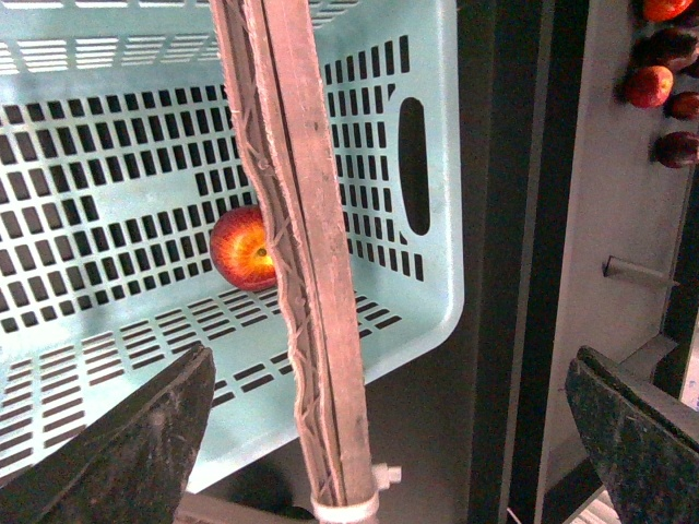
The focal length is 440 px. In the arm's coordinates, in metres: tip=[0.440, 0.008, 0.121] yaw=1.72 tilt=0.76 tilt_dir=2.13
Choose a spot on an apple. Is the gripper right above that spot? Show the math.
Apple: pixel (241, 259)
Going straight down, the gripper lands at: (80, 203)
Error right in the image ≈ 0.114 m
Error up in the image ≈ -0.050 m
Image right, in the arm's axes = (cos(yaw), sin(yaw)) = (cos(1.72), sin(1.72)) = (-0.149, 0.989)
Image up, in the arm's axes = (-sin(yaw), cos(yaw)) = (-0.989, -0.149)
Move = error right × image right + error up × image up = 0.114 × (-0.149, 0.989) + (-0.050) × (-0.989, -0.149) = (0.032, 0.120) m
Goal = tip + move = (0.440, 0.008) + (0.032, 0.120) = (0.472, 0.128) m
Distance to move = √(0.032² + 0.120²) = 0.124 m
Lined up (within 0.02 m)? 0.124 ≥ 0.02, so no
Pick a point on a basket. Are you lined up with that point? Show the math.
Basket: pixel (122, 171)
Going straight down, the gripper lands at: (80, 203)
Error right in the image ≈ 0.033 m
Error up in the image ≈ 0.026 m
Image right, in the arm's axes = (cos(yaw), sin(yaw)) = (cos(1.72), sin(1.72)) = (-0.149, 0.989)
Image up, in the arm's axes = (-sin(yaw), cos(yaw)) = (-0.989, -0.149)
Move = error right × image right + error up × image up = 0.033 × (-0.149, 0.989) + 0.026 × (-0.989, -0.149) = (-0.031, 0.029) m
Goal = tip + move = (0.440, 0.008) + (-0.031, 0.029) = (0.409, 0.037) m
Distance to move = √((-0.031)² + 0.029²) = 0.042 m
Lined up (within 0.02 m)? 0.042 ≥ 0.02, so no
